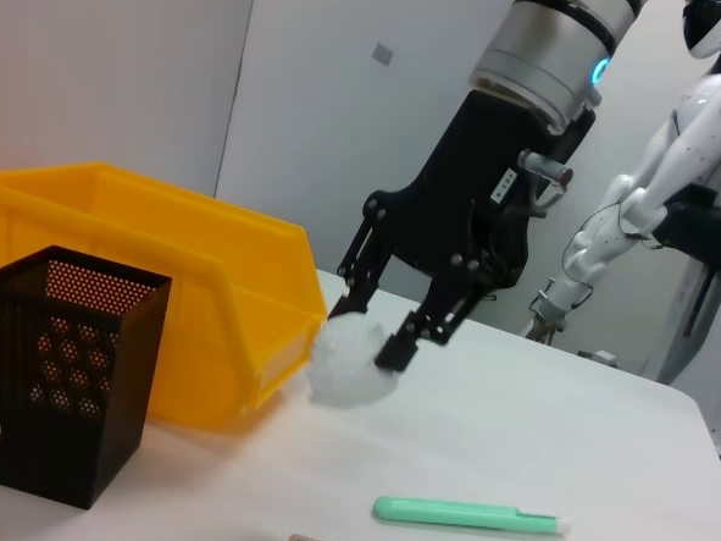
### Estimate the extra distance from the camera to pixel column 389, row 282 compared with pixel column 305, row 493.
Something like 72.5 cm.

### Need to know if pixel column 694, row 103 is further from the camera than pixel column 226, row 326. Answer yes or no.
yes

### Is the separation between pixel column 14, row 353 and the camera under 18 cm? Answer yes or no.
no

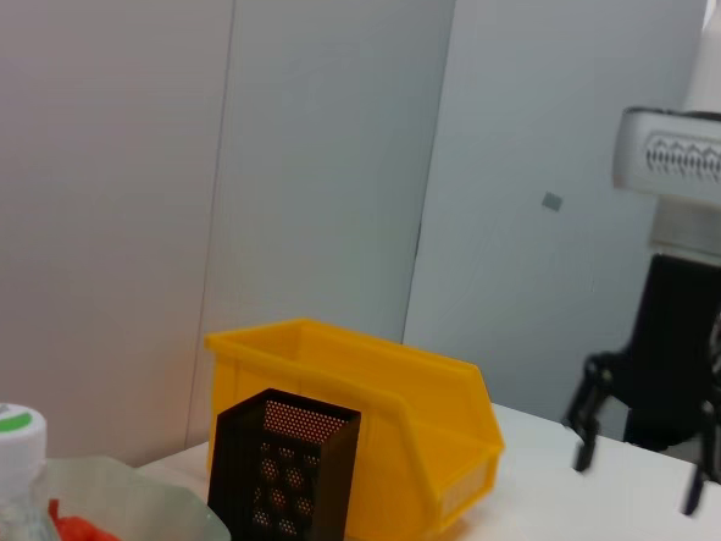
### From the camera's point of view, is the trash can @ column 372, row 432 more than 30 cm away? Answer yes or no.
yes

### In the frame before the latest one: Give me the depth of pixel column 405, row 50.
It's roughly 101.1 cm from the lens.

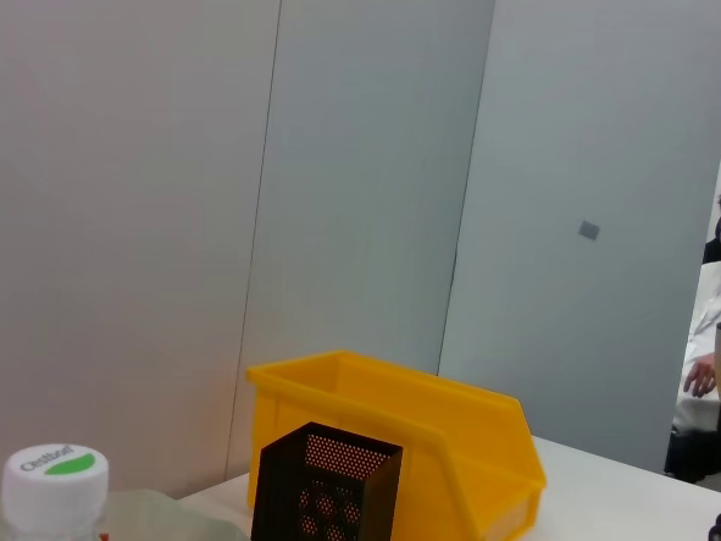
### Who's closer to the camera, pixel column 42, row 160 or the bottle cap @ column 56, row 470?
The bottle cap @ column 56, row 470, it seems.

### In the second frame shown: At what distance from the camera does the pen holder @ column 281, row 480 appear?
Depth: 44.3 cm.

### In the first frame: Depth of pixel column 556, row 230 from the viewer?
It's about 253.4 cm away.

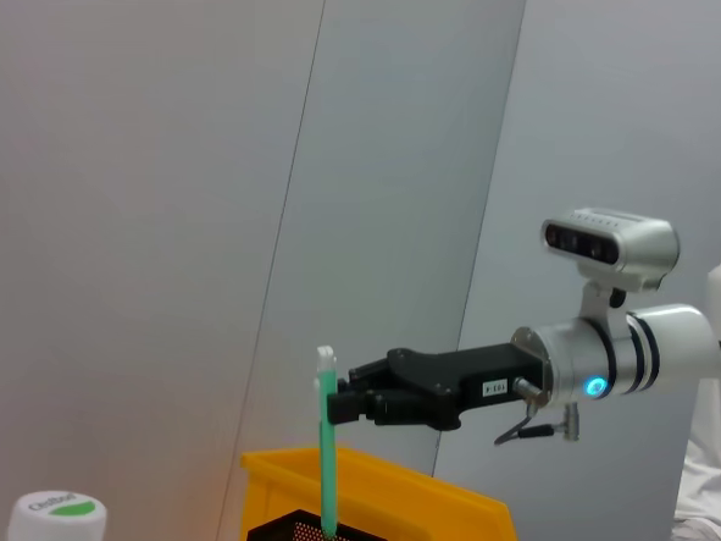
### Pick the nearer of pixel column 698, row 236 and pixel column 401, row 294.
Pixel column 401, row 294 is closest.

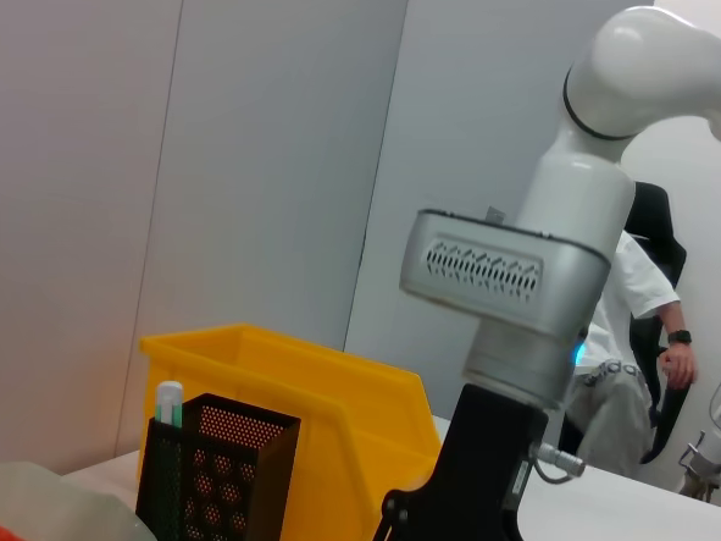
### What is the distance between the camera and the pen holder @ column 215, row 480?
Approximately 42.6 cm.

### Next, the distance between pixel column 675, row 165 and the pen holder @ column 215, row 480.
About 229.4 cm apart.

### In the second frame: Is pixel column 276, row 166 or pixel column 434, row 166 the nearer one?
Pixel column 276, row 166 sits closer.

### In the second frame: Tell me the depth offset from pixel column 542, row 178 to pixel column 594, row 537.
Approximately -45.2 cm.

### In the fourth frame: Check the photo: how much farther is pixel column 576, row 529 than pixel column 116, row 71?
Depth difference is 58.3 cm.

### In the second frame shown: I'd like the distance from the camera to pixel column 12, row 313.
49.0 cm or so.

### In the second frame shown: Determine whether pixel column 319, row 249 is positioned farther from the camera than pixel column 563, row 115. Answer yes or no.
no

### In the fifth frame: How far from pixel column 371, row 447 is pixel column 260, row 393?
Best guess: 14.3 cm.

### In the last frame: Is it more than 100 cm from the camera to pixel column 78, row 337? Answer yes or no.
no

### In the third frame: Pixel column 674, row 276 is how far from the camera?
It's 110.5 cm away.

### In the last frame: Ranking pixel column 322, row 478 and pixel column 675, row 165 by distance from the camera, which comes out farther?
Pixel column 675, row 165 is deeper.

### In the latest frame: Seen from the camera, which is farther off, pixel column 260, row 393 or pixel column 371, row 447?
Pixel column 371, row 447 is the farther one.

